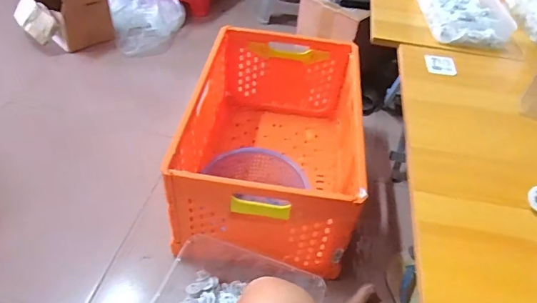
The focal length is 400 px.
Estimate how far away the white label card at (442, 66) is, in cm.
73.2
